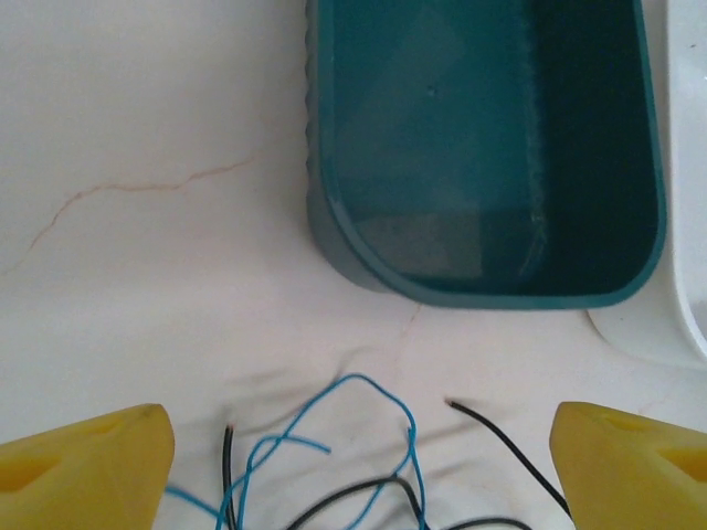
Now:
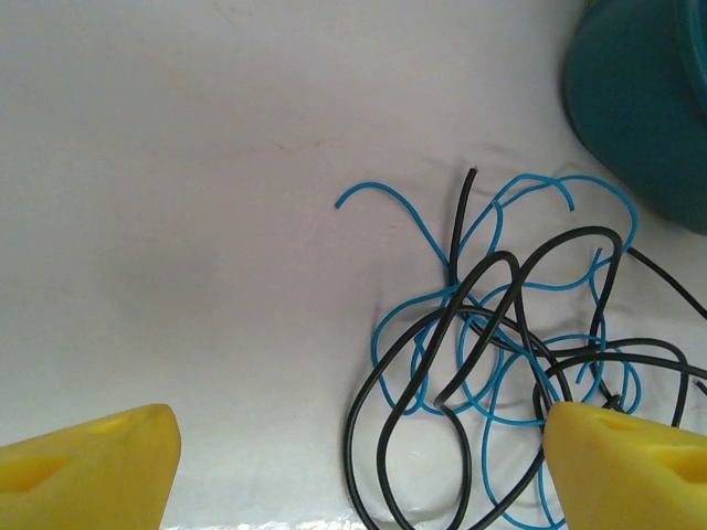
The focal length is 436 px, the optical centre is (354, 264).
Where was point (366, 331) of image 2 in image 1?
out of view
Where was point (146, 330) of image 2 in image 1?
out of view
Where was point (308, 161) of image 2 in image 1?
hidden
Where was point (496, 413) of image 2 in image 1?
out of view
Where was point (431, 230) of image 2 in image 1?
[204, 496]
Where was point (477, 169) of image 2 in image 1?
[245, 409]
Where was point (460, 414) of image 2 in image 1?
out of view
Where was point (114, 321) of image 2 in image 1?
out of view
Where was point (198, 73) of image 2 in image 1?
out of view
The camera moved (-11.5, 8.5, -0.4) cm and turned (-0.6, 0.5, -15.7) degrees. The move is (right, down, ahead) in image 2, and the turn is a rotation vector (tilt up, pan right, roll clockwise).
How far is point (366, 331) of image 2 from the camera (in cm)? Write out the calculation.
In image 1: out of view, so can't triangulate
Estimated depth ≈ 16.4 cm
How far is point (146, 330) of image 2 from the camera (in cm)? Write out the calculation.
In image 1: out of view, so can't triangulate
Estimated depth ≈ 13.5 cm
